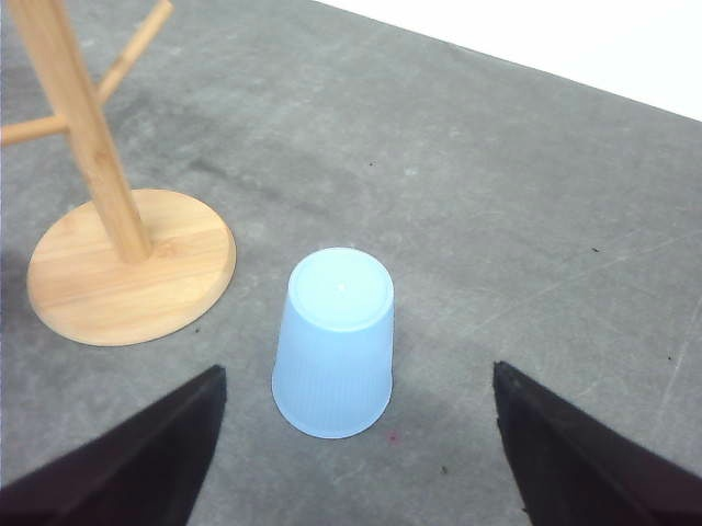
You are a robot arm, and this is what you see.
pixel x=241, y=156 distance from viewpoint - 491 millimetres
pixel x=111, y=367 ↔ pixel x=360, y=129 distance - 336 millimetres
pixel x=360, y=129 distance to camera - 535 millimetres
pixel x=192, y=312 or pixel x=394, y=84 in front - pixel x=192, y=312
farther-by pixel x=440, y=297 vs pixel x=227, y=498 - 108 millimetres
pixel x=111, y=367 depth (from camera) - 339 millimetres
